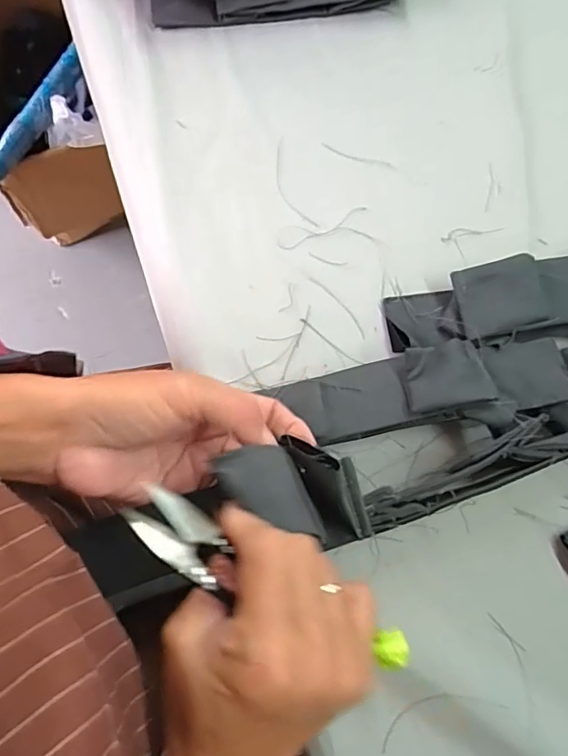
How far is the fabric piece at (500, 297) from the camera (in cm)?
34.2
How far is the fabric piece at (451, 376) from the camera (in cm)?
32.0
